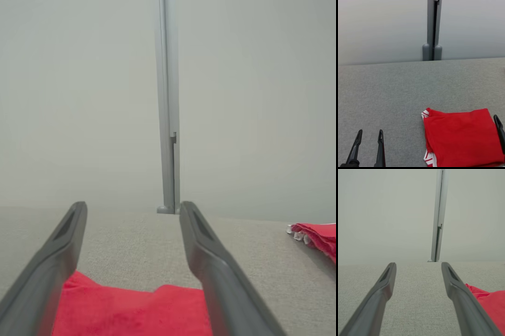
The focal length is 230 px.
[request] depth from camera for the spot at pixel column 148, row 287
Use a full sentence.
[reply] Seen from the camera, the spot at pixel column 148, row 287 lies at a depth of 27.6 centimetres.
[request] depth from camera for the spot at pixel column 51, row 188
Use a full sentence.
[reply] Seen from the camera, the spot at pixel column 51, row 188 lies at a depth of 88.8 centimetres.
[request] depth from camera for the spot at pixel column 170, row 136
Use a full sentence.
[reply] Seen from the camera, the spot at pixel column 170, row 136 lies at a depth of 74.7 centimetres.
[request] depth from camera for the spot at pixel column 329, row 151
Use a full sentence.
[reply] Seen from the camera, the spot at pixel column 329, row 151 lies at a depth of 65.6 centimetres.
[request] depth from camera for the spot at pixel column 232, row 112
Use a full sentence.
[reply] Seen from the camera, the spot at pixel column 232, row 112 lies at a depth of 68.1 centimetres.
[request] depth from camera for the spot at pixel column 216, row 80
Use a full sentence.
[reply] Seen from the camera, the spot at pixel column 216, row 80 lies at a depth of 66.9 centimetres.
